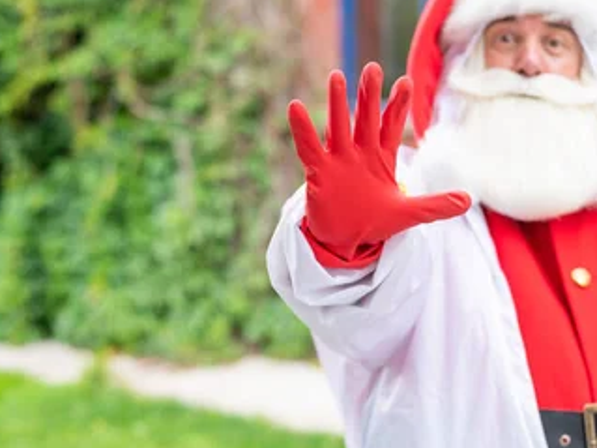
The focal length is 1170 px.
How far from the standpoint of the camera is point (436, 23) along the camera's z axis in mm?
2244

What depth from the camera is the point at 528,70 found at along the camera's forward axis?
2120mm

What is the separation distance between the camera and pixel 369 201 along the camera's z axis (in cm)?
166

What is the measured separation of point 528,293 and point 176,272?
17.1ft

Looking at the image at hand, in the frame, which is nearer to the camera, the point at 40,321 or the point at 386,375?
the point at 386,375

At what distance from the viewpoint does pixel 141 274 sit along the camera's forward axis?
285 inches

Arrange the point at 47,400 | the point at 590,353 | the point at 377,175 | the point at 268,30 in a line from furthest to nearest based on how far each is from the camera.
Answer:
the point at 268,30, the point at 47,400, the point at 590,353, the point at 377,175

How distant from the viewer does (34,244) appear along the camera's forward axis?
26.0 feet

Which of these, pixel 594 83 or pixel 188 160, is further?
pixel 188 160

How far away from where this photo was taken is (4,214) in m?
7.96

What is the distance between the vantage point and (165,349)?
6.92 meters

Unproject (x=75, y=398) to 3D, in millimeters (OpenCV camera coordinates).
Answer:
(-1107, 865, 5831)

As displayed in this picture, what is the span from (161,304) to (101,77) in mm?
1493

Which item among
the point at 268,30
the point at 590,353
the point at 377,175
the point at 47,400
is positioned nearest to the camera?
the point at 377,175

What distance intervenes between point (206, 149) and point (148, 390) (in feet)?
5.26

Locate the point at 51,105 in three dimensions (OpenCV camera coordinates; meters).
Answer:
(-1.59, -0.76, 7.61)

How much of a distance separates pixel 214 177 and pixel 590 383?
5.19 m

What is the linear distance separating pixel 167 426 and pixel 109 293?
2.14 meters

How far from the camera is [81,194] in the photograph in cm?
764

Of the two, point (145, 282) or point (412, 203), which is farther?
point (145, 282)

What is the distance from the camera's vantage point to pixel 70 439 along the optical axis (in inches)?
201

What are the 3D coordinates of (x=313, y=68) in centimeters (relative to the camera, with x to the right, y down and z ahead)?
(9, -94, 712)

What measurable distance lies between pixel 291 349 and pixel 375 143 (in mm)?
5136
